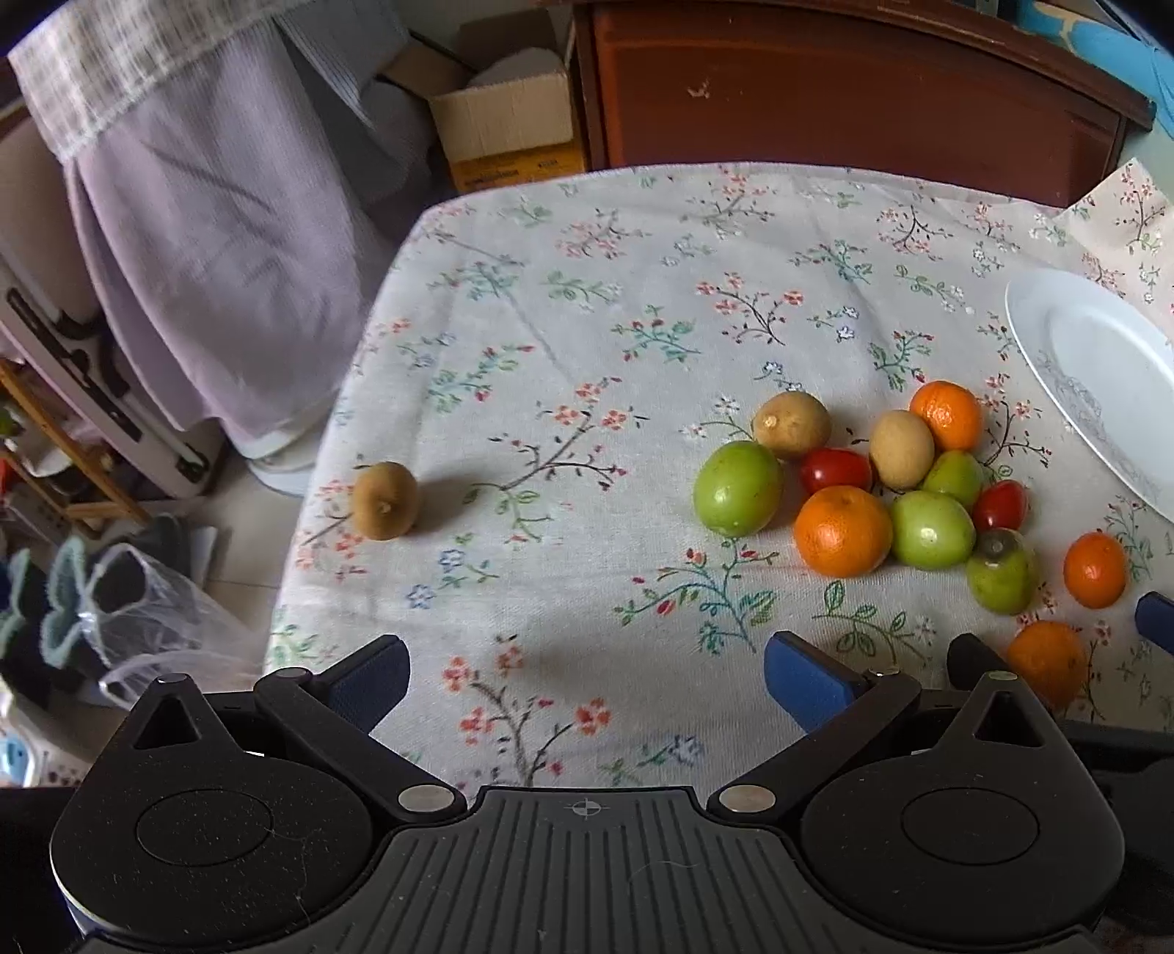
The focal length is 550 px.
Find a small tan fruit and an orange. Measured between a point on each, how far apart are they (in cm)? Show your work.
Small tan fruit: pixel (385, 498), depth ≈ 18.7 cm
Orange: pixel (841, 525), depth ≈ 16.1 cm
Gap across the image ≈ 15.3 cm
Depth gap = 18.7 − 16.1 = 2.6 cm
Distance = √(gap across the image² + depth gap²) = √(15.3² + 2.6²) = 15.5 cm
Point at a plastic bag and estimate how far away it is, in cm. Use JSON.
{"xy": [144, 617], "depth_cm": 39.1}
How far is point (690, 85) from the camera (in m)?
0.275
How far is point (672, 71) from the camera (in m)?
0.267
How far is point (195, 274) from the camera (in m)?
0.373
